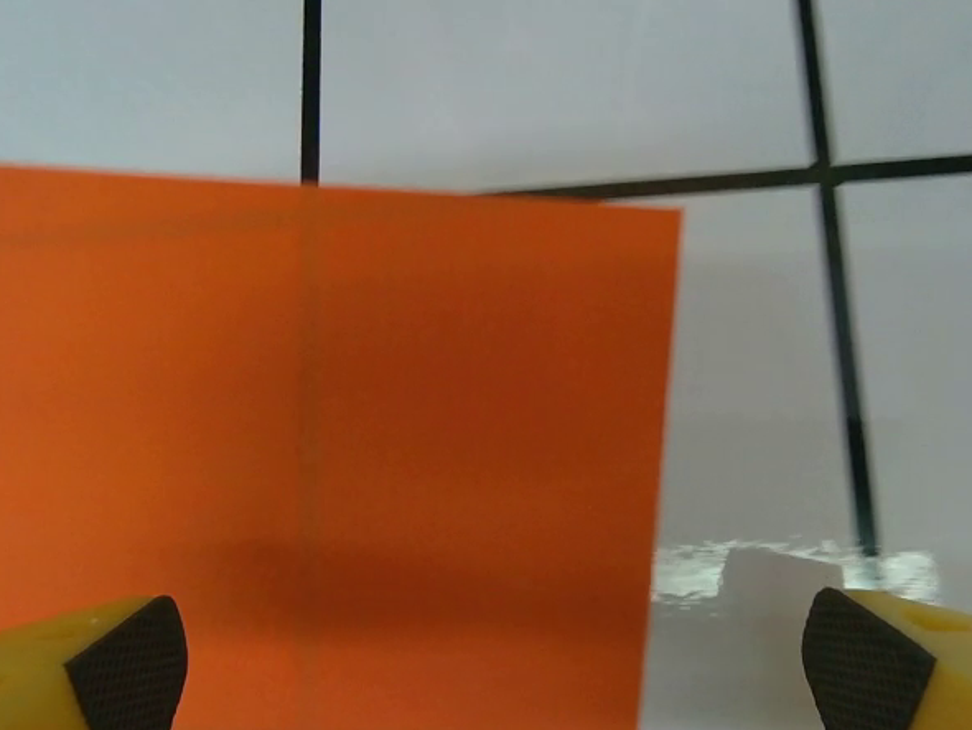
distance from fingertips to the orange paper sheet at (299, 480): 5 cm.
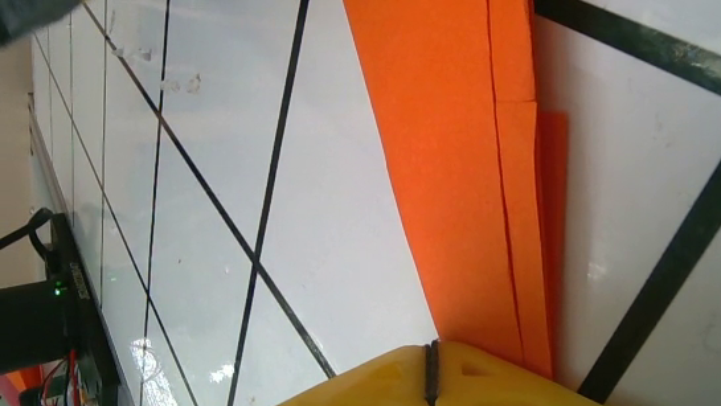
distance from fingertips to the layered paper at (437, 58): 6 cm.
